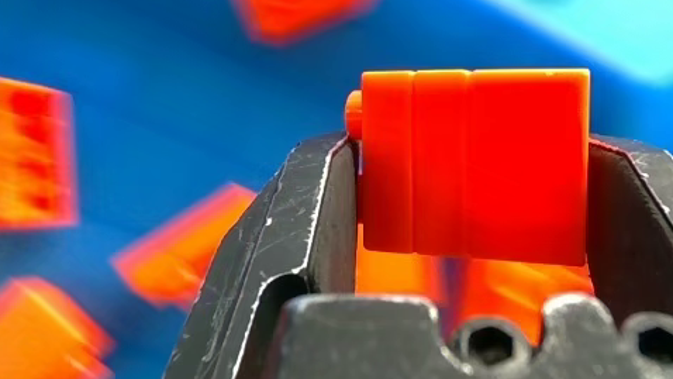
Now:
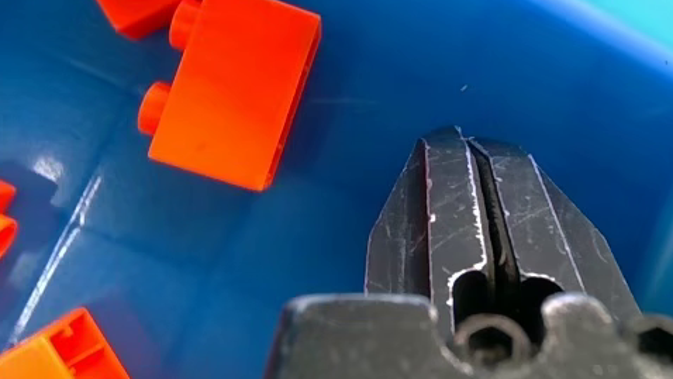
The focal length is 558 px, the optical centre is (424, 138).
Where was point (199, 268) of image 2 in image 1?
[240, 127]
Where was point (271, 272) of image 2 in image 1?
[288, 126]
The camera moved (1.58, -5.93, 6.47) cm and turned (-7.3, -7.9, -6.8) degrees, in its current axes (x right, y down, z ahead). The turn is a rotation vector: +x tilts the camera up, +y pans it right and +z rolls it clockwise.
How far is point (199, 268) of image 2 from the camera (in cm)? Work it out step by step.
Match in image 1: (240, 127)
Lens distortion: small
Corrected for the turn = (240, 127) rotated by (7.3, 7.9, 6.8) degrees = (327, 40)
Shift in y = 40 - 268 = -228 px
Pixels from centre = 40 - 138 = -98 px
Depth = (focal length × move down - pixels from centre × move ahead) / shift = (558 × (-5.93) - (-98) × 6.47) / (-228) = (-3308.94 - (-634.06)) / (-228) = -2674.88 / (-228) = 11.7 cm
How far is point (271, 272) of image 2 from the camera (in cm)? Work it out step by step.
Match in image 1: (288, 126)
Lens distortion: small
Corrected for the turn = (288, 126) rotated by (7.3, 7.9, 6.8) degrees = (373, 44)
Shift in y = 44 - 272 = -228 px
Pixels from centre = 44 - 138 = -94 px
Depth = (focal length × move down - pixels from centre × move ahead) / shift = (558 × (-5.93) - (-94) × 6.47) / (-228) = (-3308.94 - (-608.18)) / (-228) = -2700.76 / (-228) = 11.8 cm
